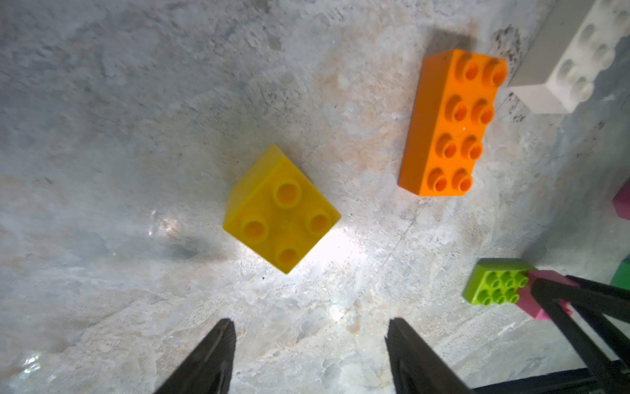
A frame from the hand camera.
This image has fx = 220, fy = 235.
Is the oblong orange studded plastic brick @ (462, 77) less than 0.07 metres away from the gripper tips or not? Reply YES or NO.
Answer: NO.
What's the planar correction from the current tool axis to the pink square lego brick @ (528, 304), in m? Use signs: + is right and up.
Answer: [0.184, -0.069]
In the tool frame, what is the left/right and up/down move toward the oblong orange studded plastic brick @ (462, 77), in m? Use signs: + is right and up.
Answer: [0.066, 0.090]
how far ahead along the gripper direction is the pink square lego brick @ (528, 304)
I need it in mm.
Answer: 68
